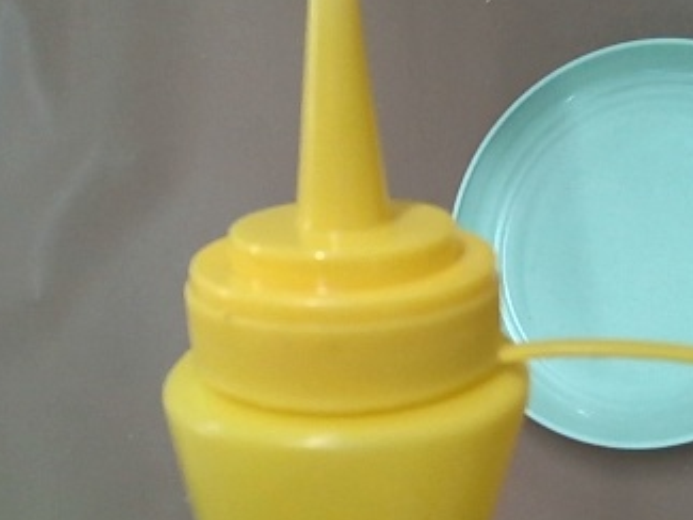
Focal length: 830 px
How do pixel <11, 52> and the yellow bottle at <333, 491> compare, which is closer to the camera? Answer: yellow bottle at <333, 491>
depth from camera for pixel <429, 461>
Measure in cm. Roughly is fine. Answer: 9
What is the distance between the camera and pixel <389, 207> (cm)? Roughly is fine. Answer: 10
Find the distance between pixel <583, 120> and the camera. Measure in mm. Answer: 427
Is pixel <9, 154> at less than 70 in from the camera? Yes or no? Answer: yes
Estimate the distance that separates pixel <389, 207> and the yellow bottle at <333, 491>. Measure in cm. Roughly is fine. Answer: 3
